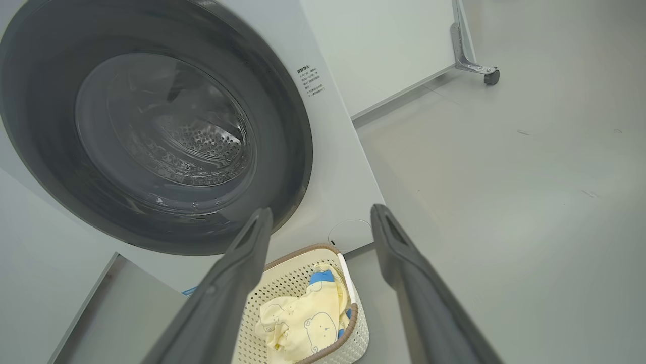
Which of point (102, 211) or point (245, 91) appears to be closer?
point (245, 91)

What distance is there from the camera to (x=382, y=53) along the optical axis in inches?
38.87

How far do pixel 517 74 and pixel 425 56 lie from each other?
34.6 cm

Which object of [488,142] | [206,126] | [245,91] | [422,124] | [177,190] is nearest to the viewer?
[245,91]

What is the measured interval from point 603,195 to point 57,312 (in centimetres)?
168.4

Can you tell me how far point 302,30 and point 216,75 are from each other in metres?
0.135

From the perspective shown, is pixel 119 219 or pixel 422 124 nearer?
pixel 119 219

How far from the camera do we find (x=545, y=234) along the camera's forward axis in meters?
0.491

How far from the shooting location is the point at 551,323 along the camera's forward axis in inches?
15.37

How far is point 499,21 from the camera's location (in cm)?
135.4

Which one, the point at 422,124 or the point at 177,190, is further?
the point at 422,124

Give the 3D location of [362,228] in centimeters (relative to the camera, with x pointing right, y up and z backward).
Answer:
(9.7, -11.1, -59.2)

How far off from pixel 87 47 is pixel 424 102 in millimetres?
1079

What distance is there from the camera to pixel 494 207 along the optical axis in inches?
23.01

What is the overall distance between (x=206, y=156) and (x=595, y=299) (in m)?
0.715

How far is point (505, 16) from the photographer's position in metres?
1.377

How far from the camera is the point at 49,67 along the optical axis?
0.309 m

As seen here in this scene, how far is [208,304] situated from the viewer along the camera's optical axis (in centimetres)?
6.5

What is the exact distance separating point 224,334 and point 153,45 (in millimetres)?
386

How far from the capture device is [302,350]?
46.9cm

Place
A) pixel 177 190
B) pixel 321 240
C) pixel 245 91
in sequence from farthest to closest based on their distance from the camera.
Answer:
pixel 321 240
pixel 177 190
pixel 245 91

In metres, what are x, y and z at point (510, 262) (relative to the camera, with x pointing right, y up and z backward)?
(0.372, -0.158, -0.484)

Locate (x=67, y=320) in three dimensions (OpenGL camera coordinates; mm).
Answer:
(-969, -531, -909)
